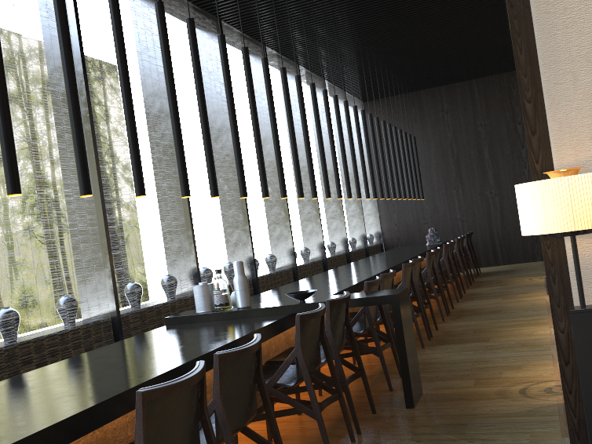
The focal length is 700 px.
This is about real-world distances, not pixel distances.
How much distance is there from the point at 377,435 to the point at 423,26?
7332 millimetres

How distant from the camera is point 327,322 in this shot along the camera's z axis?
166 inches

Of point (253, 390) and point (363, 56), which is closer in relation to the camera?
point (253, 390)

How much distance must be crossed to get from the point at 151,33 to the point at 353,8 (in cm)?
293

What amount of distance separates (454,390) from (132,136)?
2841 mm

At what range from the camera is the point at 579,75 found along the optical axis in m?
3.09

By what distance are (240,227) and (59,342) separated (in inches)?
142

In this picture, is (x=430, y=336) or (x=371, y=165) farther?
(x=371, y=165)

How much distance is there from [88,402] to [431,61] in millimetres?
10891

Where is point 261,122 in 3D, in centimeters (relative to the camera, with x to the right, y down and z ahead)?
(-47, -135, 945)

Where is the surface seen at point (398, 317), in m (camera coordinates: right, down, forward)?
(0.67, 0.63, 4.62)

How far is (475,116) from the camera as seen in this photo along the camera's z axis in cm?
1478

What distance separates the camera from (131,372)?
3282 mm

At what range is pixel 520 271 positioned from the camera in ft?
42.6

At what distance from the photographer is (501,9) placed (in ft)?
32.6

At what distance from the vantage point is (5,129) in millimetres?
2901

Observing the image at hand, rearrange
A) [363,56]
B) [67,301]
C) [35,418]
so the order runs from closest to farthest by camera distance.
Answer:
[35,418], [67,301], [363,56]

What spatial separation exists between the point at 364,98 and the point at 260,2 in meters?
7.34

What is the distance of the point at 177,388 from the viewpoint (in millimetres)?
2284

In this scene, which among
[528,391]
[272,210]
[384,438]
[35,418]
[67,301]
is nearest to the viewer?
[35,418]

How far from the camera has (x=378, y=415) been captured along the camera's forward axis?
4547mm

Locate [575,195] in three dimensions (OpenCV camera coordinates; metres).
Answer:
(1.04, -0.10, 2.66)

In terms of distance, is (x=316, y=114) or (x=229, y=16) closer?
(x=316, y=114)
